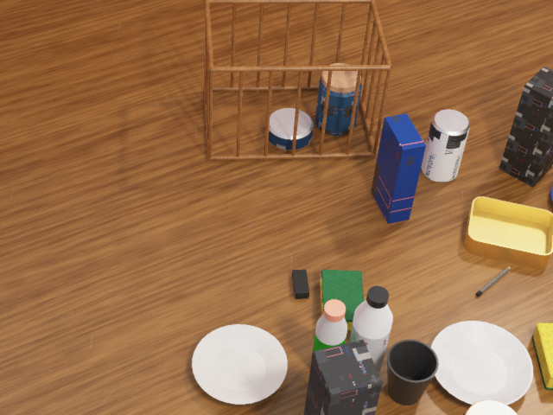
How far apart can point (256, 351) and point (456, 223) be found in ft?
1.449

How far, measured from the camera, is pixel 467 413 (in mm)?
1308

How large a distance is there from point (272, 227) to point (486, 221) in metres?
0.370

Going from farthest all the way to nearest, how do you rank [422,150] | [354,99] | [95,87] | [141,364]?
[95,87]
[354,99]
[422,150]
[141,364]

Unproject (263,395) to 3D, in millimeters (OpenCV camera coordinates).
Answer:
(-18, 270, 1422)

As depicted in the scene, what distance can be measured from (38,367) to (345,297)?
47.3cm

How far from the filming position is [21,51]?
6.401 feet

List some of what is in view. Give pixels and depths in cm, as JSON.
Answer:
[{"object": "can", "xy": [285, 129], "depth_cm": 178.7}, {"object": "plate", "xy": [239, 364], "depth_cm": 147.1}]

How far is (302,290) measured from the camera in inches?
61.43

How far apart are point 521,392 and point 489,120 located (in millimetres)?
625

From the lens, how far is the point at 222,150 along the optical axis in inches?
70.51

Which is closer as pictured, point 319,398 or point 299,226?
point 319,398

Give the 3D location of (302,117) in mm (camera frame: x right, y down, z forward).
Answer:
(48, -165, 1812)

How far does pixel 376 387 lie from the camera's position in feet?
4.088

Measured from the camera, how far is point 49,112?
6.014 ft

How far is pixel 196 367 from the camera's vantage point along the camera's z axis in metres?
1.449

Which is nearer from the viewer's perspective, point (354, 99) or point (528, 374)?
point (528, 374)

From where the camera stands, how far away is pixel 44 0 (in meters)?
2.071
